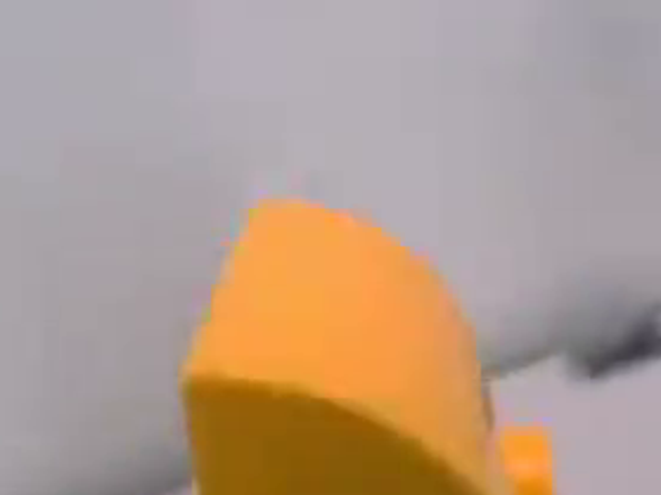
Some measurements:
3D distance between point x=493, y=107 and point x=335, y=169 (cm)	8.1
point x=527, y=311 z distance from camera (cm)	52.4
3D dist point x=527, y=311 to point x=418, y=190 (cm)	11.8
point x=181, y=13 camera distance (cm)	37.4
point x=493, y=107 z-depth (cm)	44.1
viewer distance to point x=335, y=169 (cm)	43.5
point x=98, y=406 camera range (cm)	47.0
